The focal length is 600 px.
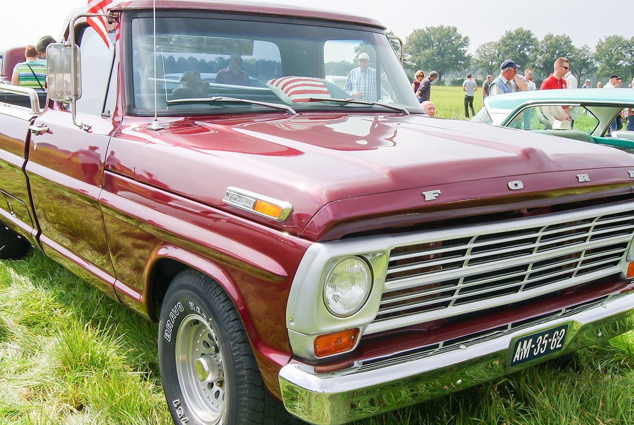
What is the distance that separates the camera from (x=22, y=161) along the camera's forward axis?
382cm

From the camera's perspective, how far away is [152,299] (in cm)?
277

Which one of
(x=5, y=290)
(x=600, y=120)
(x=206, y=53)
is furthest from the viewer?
(x=600, y=120)

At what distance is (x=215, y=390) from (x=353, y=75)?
6.98 ft

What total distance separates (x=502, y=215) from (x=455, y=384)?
0.66 m

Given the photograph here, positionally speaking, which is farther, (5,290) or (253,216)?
(5,290)

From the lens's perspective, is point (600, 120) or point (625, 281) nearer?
point (625, 281)

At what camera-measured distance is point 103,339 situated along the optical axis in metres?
3.29

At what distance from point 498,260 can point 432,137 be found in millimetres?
708

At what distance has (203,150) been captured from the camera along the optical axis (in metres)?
2.43

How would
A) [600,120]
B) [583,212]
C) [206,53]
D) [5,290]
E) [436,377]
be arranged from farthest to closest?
[600,120]
[5,290]
[206,53]
[583,212]
[436,377]

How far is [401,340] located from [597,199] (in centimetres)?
120

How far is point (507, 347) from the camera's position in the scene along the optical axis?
2233mm

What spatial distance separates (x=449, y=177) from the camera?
7.06 feet

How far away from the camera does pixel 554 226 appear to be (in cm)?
249

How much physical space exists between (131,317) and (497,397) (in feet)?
7.03

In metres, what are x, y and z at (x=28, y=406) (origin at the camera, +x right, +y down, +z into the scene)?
(-1.35, 0.90, 2.76)

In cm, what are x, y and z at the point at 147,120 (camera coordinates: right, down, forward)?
(-83, -45, 294)

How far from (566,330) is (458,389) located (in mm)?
592

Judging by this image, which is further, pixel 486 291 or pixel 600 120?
pixel 600 120

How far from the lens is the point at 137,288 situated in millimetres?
2795

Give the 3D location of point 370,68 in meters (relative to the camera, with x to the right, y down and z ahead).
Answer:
(0.34, -0.91, 3.83)

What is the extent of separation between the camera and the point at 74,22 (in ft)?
10.3
